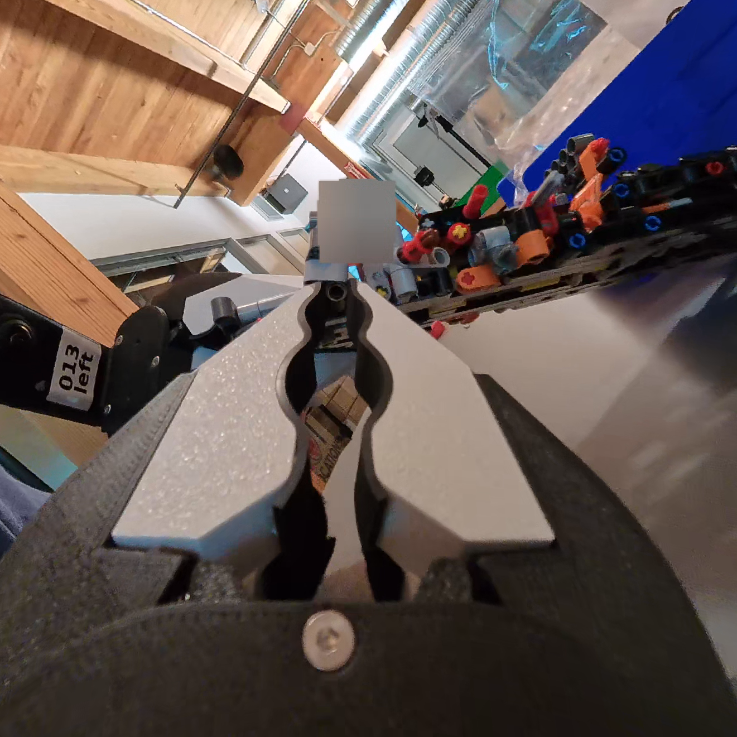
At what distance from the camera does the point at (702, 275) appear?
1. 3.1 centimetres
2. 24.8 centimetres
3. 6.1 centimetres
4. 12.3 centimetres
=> 2
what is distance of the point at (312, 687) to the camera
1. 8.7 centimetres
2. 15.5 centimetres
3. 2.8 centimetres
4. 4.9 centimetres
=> 4
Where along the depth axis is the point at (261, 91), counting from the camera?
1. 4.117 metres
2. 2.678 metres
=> 1
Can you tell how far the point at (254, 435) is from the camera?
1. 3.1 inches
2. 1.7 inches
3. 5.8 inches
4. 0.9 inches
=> 1
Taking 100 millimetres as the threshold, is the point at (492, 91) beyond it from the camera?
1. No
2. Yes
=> 2
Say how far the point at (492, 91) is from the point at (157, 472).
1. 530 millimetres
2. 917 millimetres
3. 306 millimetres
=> 3
